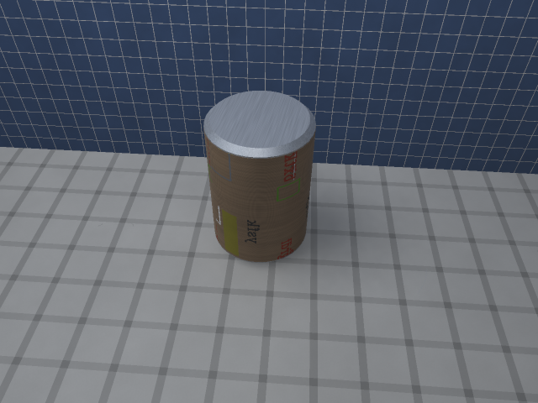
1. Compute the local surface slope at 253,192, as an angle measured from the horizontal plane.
90 degrees
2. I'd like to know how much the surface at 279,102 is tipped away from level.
0 degrees
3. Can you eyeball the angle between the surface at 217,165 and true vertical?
0 degrees
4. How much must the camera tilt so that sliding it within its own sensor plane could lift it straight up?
44 degrees
